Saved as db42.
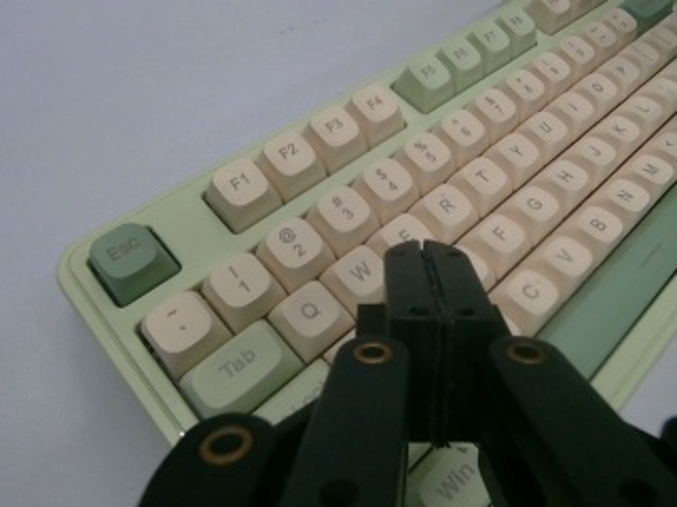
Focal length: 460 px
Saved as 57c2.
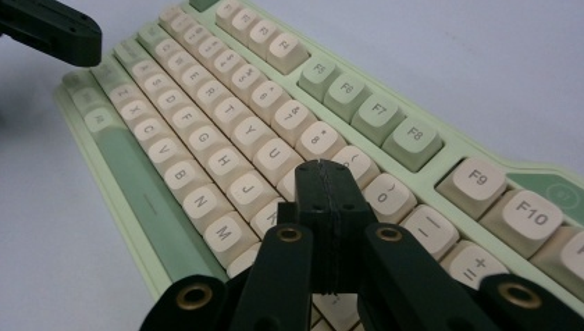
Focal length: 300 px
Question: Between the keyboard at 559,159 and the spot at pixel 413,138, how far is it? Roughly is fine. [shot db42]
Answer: 2 inches.

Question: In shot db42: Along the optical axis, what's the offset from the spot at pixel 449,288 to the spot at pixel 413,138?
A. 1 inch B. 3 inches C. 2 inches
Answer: B.

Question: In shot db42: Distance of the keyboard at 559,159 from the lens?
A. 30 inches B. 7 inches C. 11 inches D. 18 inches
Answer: B.

